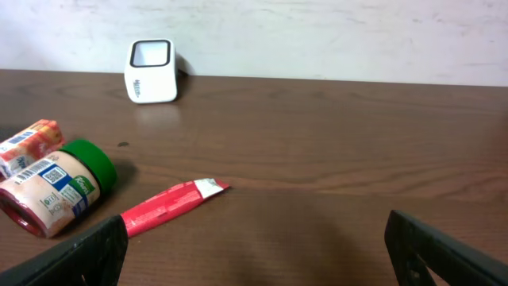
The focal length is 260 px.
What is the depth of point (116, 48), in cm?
56.2
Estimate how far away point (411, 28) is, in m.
0.495
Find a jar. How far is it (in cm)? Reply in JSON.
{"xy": [53, 190], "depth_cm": 23.1}
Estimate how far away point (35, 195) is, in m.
0.221
